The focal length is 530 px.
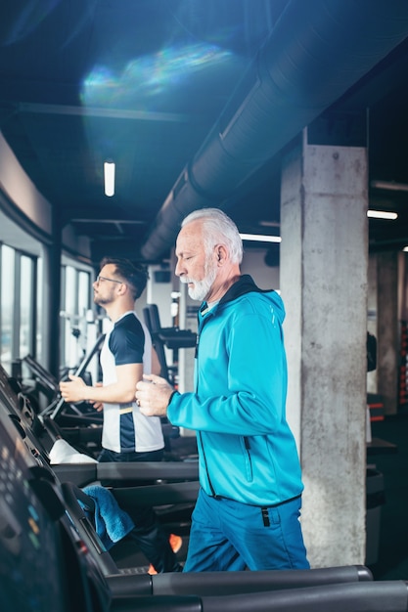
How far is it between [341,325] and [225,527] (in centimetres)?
191

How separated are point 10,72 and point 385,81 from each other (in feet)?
7.84

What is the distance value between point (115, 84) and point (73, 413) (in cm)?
348

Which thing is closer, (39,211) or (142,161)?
(142,161)

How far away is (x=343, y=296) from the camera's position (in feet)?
10.9

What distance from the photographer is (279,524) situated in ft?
5.30

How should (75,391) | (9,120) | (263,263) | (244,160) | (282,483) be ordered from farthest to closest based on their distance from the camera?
(263,263), (9,120), (244,160), (75,391), (282,483)

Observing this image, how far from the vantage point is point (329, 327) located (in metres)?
3.32

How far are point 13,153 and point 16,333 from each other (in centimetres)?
319

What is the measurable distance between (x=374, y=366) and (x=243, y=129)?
1.99 m

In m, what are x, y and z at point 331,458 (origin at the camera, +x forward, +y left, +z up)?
(3.28, -0.78, -0.94)

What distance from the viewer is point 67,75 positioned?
361 centimetres

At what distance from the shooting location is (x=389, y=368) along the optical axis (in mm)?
10938

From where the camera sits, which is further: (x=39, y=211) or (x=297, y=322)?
(x=39, y=211)

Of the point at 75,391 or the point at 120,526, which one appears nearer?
the point at 120,526

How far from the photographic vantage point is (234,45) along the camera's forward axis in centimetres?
311

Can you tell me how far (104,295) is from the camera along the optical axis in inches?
117

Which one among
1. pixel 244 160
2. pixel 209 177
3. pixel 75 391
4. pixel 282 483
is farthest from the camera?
pixel 209 177

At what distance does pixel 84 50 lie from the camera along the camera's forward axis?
327 cm

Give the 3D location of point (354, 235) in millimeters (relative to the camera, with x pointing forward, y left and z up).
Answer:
(3367, -952, 448)

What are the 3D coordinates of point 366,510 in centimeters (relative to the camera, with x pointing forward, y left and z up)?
(342, -104, -131)

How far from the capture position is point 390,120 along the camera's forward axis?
4586 mm

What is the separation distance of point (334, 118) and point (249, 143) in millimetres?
787
